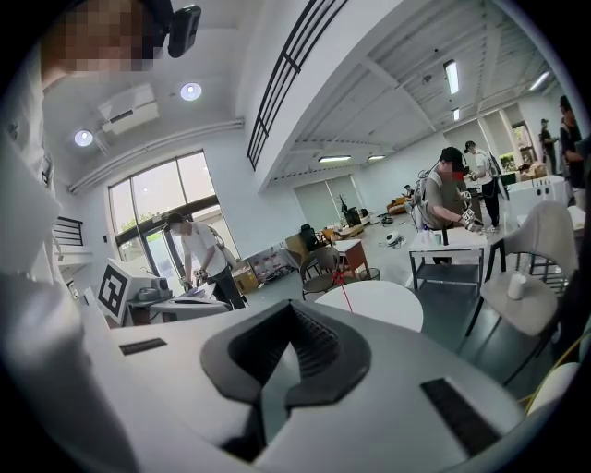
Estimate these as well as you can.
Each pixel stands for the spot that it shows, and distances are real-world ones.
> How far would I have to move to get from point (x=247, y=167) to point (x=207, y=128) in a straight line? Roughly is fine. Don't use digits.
one hundred seventy-seven centimetres
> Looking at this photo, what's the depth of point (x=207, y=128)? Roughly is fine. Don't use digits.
three hundred twenty-one centimetres
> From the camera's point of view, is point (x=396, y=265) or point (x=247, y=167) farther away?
point (x=247, y=167)
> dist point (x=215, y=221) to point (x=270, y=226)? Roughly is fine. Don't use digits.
one hundred seventy-five centimetres
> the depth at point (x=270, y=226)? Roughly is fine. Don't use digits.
four hundred forty-two centimetres
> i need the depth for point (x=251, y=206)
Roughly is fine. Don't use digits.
four hundred twenty-five centimetres
